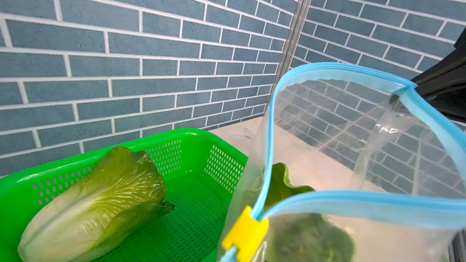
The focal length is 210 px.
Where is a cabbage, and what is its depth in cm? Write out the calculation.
Pixel: (82, 224)
Opposite edges: (71, 186), (112, 249)
Size in pixels = sqrt((112 - 71)^2 + (249 - 186)^2) = 75 px
Actual size: about 9.7 cm
Depth = focal length * actual size / size in pixels = 210 * 9.7 / 75 = 27.2 cm
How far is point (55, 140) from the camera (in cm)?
38.5
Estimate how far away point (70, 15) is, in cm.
32.2
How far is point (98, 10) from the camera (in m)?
0.342
